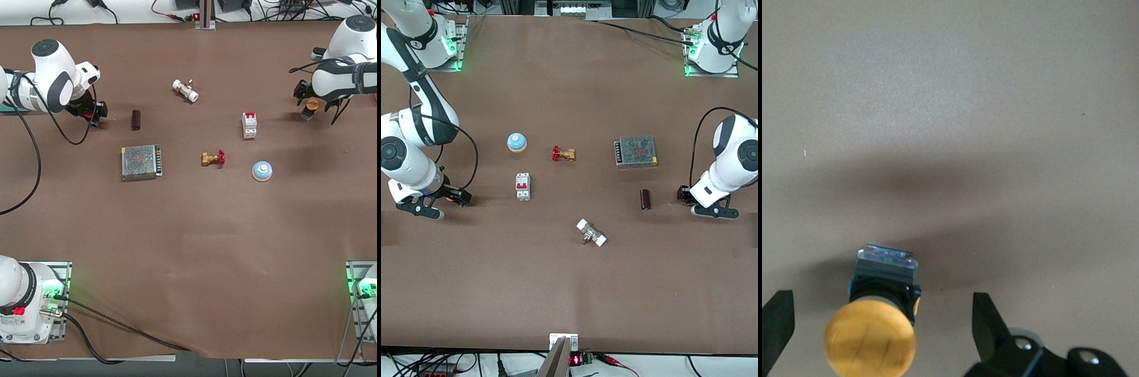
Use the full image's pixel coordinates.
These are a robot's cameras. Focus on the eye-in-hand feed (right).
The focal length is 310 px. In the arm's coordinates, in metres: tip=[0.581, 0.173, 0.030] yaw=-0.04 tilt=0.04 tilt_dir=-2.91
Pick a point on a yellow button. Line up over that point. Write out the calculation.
Yellow button: at (870, 338)
Where the gripper would land: (886, 300)
Offset right in the image ≈ -0.003 m
Offset up in the image ≈ 0.005 m (measured parallel to the ground, though from here the point appears below the landing spot)
Image right, in the arm's axes = (cos(yaw), sin(yaw)) = (cos(-0.04), sin(-0.04)) = (0.999, -0.040)
Image up, in the arm's axes = (-sin(yaw), cos(yaw)) = (0.040, 0.999)
Move = offset right · image right + offset up · image up = -0.003 · (0.999, -0.040) + 0.005 · (0.040, 0.999) = (-0.003, 0.005) m
New position = tip + move = (0.581, 0.173) + (-0.003, 0.005) = (0.578, 0.178) m
Distance to move = √((-0.003)² + 0.005²) = 0.006 m
Already lined up (within 0.02 m)? 0.006 < 0.02, so yes
